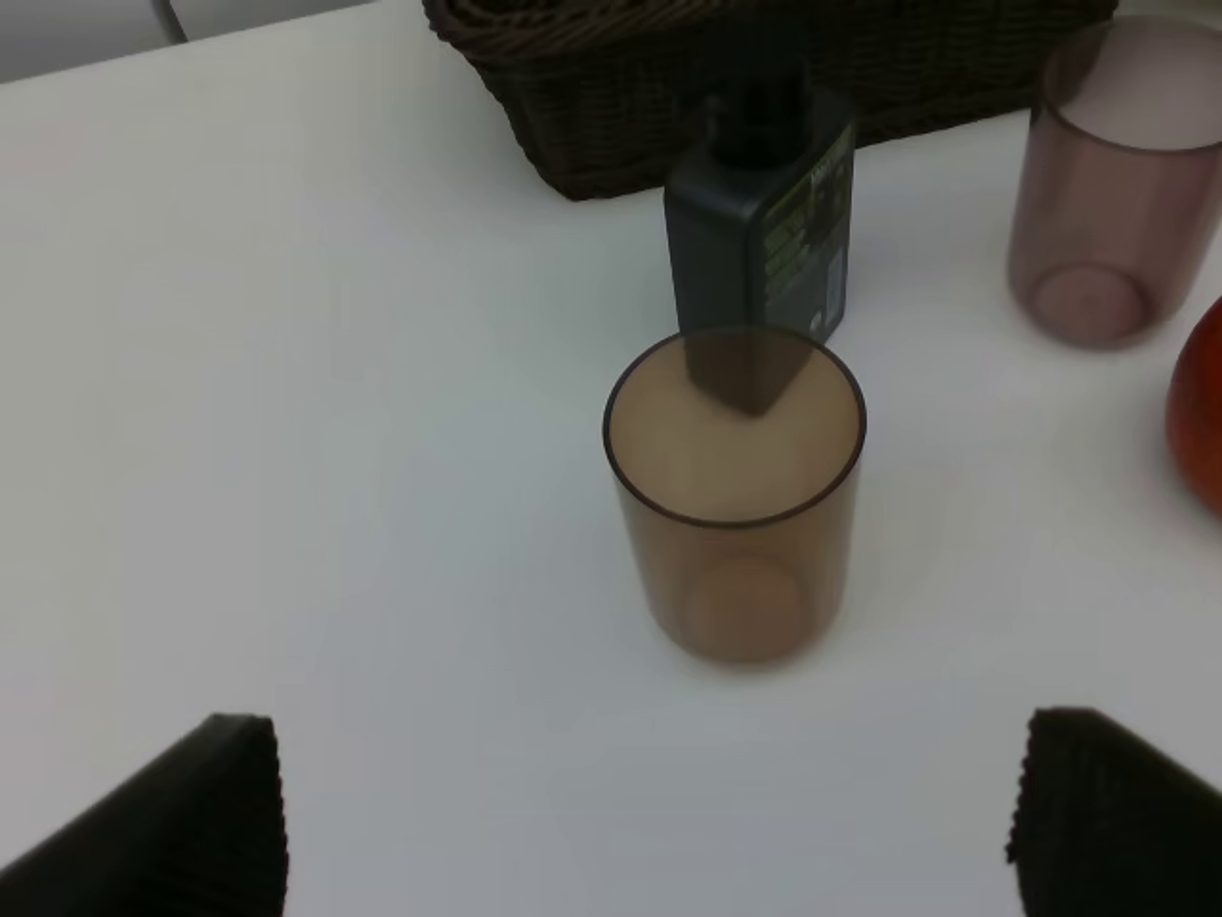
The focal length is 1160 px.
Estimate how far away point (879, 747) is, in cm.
35.6
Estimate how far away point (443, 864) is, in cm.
35.4
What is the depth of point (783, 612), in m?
0.35
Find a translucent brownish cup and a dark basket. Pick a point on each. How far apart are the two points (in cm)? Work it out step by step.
Translucent brownish cup: pixel (732, 425), depth ≈ 36.7 cm
Dark basket: pixel (583, 75), depth ≈ 46.0 cm
Offset across the image ≈ 14.8 cm
Depth offset = 46.0 - 36.7 = 9.3 cm
Total distance = √(offset across the image² + depth offset²) = √(14.8² + 9.3²) = 17.5 cm
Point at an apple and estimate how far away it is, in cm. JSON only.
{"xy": [1194, 400], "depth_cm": 36.8}
